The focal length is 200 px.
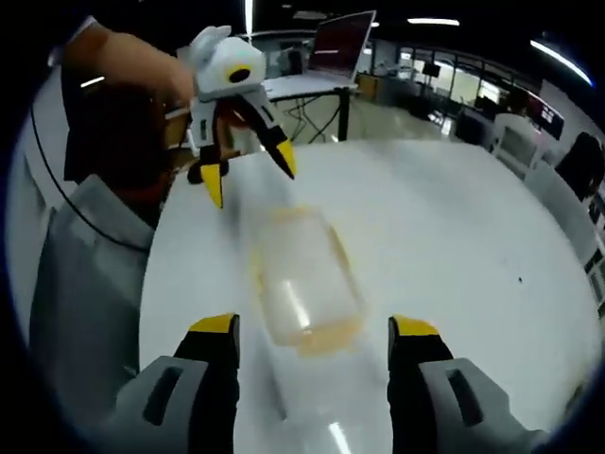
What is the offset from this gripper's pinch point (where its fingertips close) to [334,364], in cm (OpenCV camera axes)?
(1.1, 7.5, 3.4)

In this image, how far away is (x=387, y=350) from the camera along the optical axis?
6.58 inches

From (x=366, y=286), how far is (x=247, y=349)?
15.0 cm

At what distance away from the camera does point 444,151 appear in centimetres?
50.3

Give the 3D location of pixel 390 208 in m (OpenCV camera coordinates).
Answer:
(0.132, -0.035, 0.310)

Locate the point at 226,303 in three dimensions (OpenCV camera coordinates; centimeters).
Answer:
(-9.7, 8.4, 20.6)

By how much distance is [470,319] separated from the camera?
0.572ft

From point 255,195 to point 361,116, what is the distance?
3502 mm

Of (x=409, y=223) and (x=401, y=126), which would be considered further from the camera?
(x=401, y=126)

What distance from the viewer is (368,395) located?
13.6 cm

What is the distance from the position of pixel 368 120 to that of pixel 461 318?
3499 millimetres

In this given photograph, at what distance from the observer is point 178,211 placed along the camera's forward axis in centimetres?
31.9

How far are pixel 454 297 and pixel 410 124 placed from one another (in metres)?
3.942

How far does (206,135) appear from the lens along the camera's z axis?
177 millimetres

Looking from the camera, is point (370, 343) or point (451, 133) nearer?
point (370, 343)

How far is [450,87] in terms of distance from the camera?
289.3 centimetres

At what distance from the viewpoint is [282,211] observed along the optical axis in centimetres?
30.8

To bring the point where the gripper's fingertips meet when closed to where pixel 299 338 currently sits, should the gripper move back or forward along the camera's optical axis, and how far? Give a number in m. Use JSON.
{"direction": "forward", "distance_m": 0.054}

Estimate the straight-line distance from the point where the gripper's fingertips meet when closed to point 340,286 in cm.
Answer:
9.8

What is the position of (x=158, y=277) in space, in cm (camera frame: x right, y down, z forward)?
(-22.2, 6.9, 22.4)

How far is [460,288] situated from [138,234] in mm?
515

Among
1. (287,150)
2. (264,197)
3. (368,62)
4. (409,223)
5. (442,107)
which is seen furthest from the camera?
(368,62)

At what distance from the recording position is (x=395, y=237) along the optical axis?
0.269 meters

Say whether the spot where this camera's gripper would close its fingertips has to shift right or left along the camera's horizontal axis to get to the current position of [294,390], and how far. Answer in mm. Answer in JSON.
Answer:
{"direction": "left", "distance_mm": 27}

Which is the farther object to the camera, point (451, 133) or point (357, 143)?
point (451, 133)

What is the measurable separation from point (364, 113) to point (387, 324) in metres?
3.926

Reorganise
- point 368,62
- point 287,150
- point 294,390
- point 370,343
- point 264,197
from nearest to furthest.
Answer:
1. point 294,390
2. point 370,343
3. point 287,150
4. point 264,197
5. point 368,62
